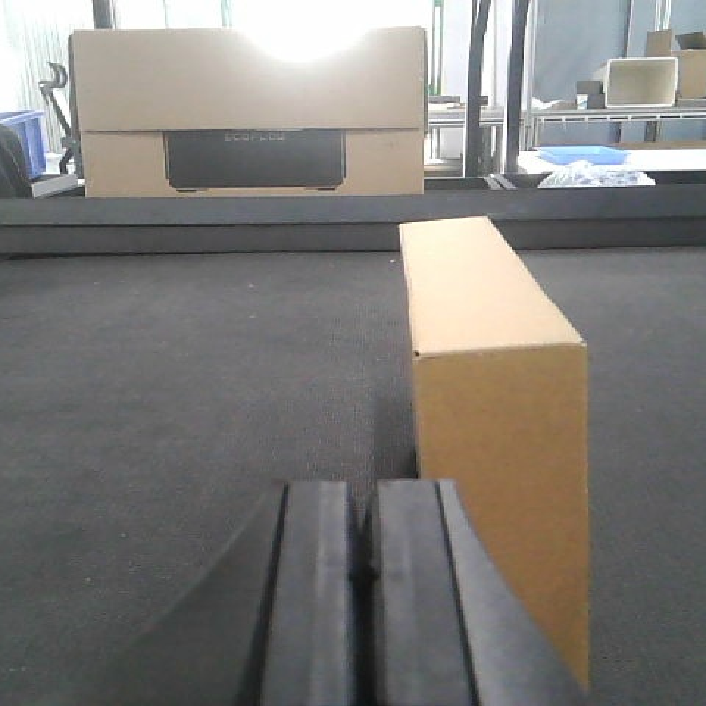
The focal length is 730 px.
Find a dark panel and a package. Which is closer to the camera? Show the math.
Dark panel: pixel (256, 161), depth: about 100.5 cm
Package: pixel (496, 397), depth: about 23.1 cm
Compare the depths: 23.1 < 100.5
Closer: package
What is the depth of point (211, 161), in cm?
100.7
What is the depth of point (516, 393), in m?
0.23
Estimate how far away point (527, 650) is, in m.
0.08
